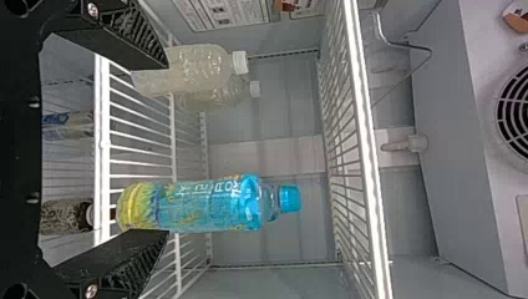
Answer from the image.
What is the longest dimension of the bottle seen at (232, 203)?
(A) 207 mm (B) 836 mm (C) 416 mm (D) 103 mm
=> A
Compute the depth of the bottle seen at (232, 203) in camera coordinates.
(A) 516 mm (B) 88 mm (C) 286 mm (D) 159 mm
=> C
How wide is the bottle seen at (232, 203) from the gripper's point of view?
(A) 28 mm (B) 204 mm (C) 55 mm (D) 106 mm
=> C
